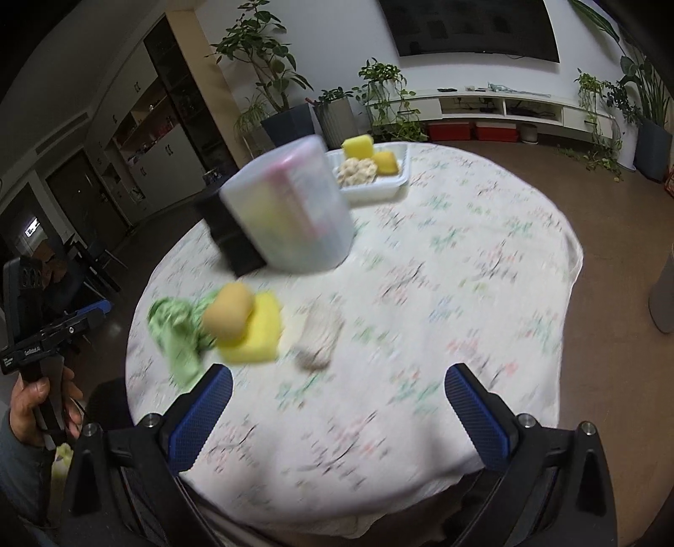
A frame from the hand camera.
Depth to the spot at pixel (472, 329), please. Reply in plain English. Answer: Along the camera's viewing axis, the spot at pixel (472, 329) is 17.6 centimeters out.
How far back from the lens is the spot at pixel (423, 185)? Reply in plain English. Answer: Seen from the camera, the spot at pixel (423, 185) lies at a depth of 33.8 centimeters.
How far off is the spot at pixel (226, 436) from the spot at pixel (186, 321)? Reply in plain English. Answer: distance from the spot at pixel (186, 321) to the spot at pixel (226, 436) is roughly 10.8 centimeters
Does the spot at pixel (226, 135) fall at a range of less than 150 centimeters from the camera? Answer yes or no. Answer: No
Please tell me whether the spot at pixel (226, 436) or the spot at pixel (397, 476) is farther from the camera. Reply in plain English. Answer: As for the spot at pixel (226, 436) and the spot at pixel (397, 476), the farther away is the spot at pixel (226, 436).
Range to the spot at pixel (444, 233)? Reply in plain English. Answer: The estimated depth of the spot at pixel (444, 233) from the camera is 25.6 centimeters.
